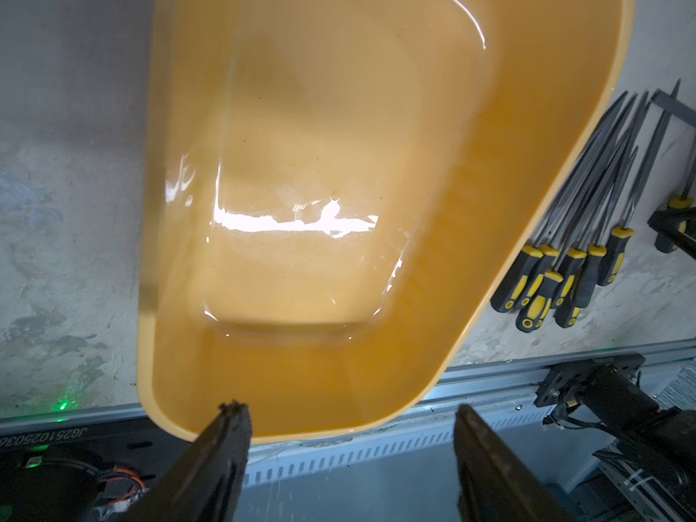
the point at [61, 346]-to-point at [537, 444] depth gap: 29.4 centimeters.
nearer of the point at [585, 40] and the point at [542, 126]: The point at [585, 40].
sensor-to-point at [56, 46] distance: 11.5 centimeters.
